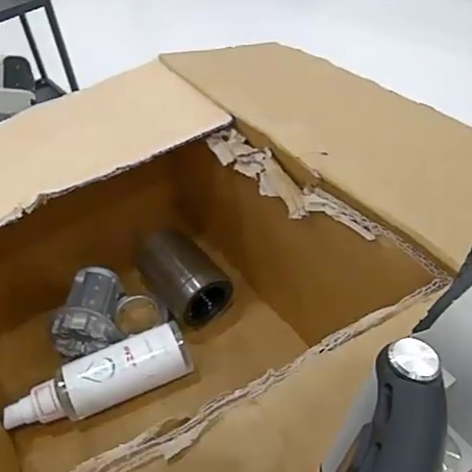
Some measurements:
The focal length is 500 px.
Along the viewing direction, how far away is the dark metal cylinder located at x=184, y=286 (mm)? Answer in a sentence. Along the camera's viewing axis, the dark metal cylinder located at x=184, y=286 is 374 mm out.
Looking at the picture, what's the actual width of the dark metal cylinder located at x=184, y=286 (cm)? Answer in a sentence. The estimated width of the dark metal cylinder located at x=184, y=286 is 5.1 cm.
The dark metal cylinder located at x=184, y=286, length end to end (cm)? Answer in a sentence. Lengthwise, the dark metal cylinder located at x=184, y=286 comes in at around 8.7 cm.
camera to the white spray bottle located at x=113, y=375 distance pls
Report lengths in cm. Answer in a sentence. In this image, the depth of the white spray bottle located at x=113, y=375 is roughly 33.9 cm.
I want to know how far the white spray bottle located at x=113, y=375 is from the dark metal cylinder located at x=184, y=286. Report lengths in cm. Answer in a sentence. Measured point to point, the white spray bottle located at x=113, y=375 and the dark metal cylinder located at x=184, y=286 are 8.1 cm apart.
